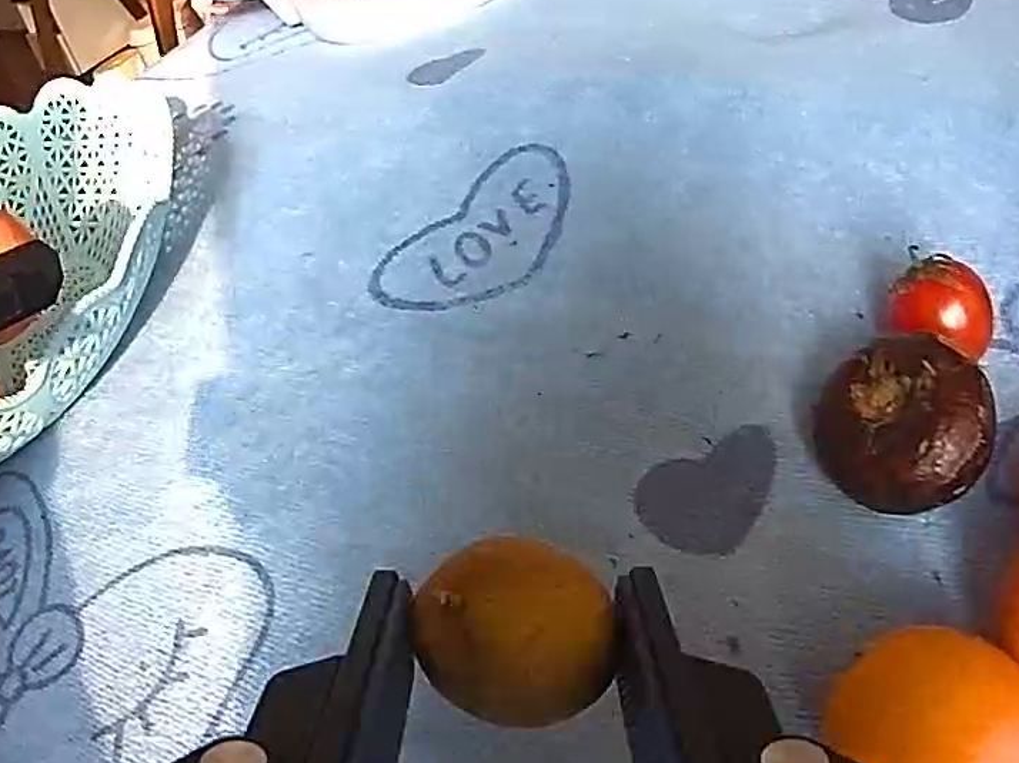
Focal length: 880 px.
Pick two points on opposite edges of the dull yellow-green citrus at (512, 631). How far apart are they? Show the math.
Real size ≈ 2.6 cm
Edge pixels: (512, 536), (512, 728)
Size in pixels = 728 − 536 = 192 px
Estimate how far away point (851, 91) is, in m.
0.290
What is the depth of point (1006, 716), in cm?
11.6
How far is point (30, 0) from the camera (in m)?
2.573
